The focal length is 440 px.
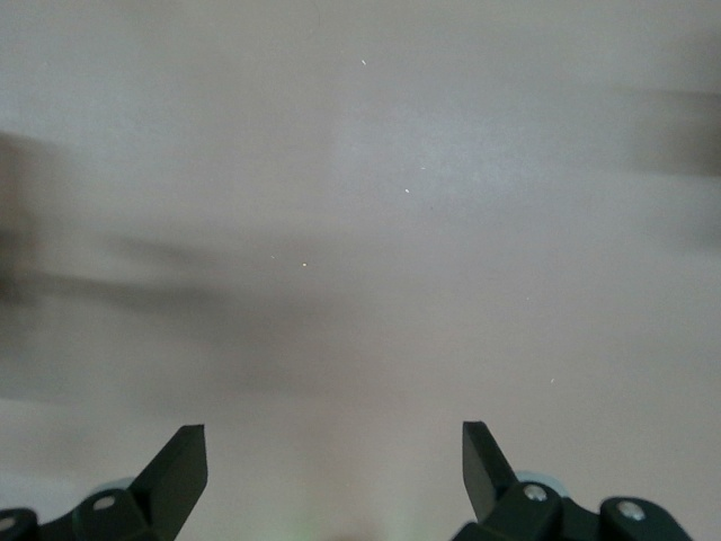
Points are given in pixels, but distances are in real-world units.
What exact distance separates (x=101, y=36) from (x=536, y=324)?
700 millimetres

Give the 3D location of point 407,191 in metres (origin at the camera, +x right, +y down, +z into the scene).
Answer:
(0.059, -0.109, 0.587)

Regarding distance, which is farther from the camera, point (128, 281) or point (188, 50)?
point (128, 281)

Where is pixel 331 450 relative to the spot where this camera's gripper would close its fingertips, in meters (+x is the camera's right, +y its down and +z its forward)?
(-0.037, 0.212, 0.499)

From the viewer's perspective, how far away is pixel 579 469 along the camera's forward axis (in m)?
0.654

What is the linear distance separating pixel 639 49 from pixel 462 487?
2.142 ft

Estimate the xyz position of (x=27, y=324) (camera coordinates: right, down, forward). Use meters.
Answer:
(-0.500, 0.077, 0.643)

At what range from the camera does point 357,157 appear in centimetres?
58.1

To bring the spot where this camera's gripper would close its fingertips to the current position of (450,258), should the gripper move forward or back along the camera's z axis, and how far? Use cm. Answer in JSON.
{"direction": "forward", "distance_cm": 43.7}

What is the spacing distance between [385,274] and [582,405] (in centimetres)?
34.9

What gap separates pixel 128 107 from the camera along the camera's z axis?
0.578 metres

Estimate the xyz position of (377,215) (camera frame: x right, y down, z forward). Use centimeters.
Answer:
(2.0, -7.7, 59.4)

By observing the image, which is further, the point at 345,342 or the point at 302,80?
the point at 345,342

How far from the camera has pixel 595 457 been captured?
2.128 feet

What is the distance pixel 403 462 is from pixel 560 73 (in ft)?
1.923

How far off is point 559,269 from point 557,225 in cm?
6.1

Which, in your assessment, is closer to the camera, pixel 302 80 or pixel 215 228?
pixel 302 80

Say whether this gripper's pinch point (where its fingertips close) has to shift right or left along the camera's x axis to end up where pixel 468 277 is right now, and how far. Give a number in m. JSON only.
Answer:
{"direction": "right", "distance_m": 0.156}

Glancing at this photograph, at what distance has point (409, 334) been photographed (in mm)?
624

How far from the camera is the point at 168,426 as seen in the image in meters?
0.666

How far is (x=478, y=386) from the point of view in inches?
24.98

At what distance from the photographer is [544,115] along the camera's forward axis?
1.841 ft

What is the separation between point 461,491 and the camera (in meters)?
0.668

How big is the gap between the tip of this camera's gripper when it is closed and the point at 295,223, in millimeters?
462

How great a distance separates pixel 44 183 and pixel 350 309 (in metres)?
0.462
